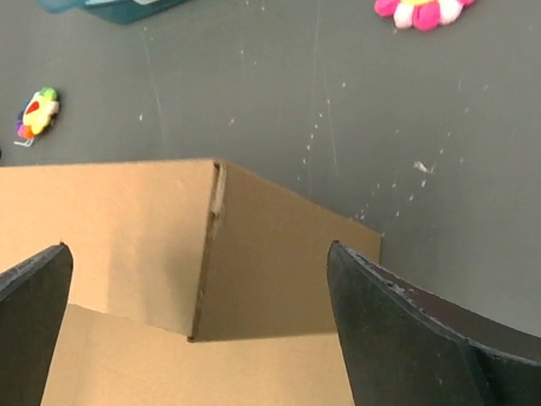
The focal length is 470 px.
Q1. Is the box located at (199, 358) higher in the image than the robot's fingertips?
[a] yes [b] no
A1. b

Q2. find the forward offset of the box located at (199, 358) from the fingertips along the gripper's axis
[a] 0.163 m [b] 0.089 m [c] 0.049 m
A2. c

